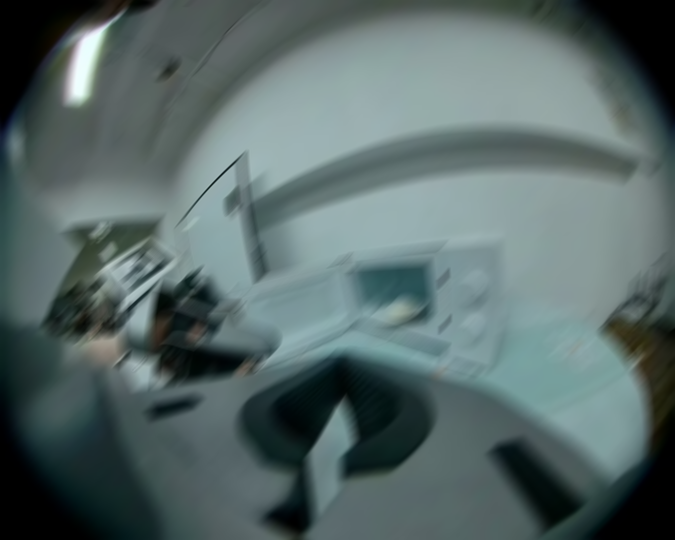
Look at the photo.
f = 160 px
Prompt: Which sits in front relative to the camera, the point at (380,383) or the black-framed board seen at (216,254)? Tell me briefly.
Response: That would be the point at (380,383).

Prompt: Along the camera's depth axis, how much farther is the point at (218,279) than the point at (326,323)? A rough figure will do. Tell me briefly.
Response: I'd say 46 cm.

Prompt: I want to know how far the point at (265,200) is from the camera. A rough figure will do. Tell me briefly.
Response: About 95 cm from the camera.

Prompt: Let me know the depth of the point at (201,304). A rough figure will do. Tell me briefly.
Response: About 99 cm from the camera.

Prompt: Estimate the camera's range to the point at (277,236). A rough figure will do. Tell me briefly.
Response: Depth: 107 cm.

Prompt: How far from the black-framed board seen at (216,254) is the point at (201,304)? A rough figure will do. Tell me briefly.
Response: Around 43 cm, point to point.

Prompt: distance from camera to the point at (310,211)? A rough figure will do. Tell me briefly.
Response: It's about 94 cm away.

